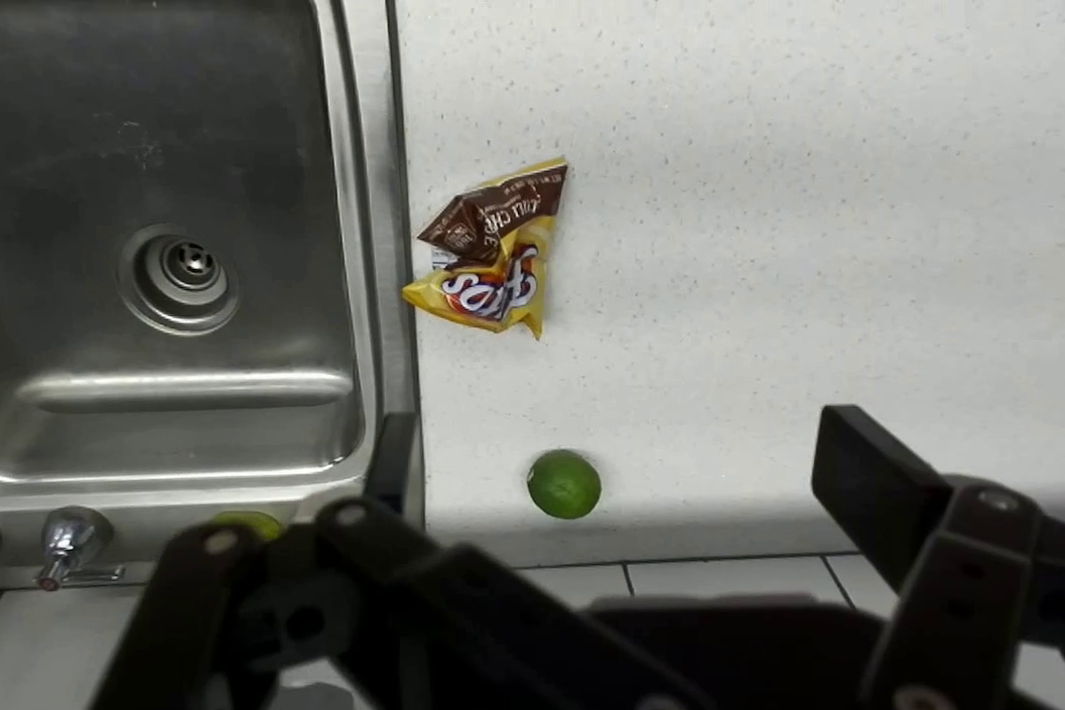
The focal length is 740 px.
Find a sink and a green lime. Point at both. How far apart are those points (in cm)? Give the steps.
Sink: at (29, 181), depth: about 63.9 cm
Green lime: at (564, 483), depth: about 64.3 cm
Offset in the image plane: about 53.5 cm
Depth offset = 64.3 - 63.9 = 0.4 cm
Total distance = sqrt(offset in the image plane^2 + depth offset^2) = sqrt(53.5^2 + 0.4^2) = 53.5 cm
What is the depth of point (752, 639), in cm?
8.8
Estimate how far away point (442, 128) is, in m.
0.506
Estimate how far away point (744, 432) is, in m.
0.654
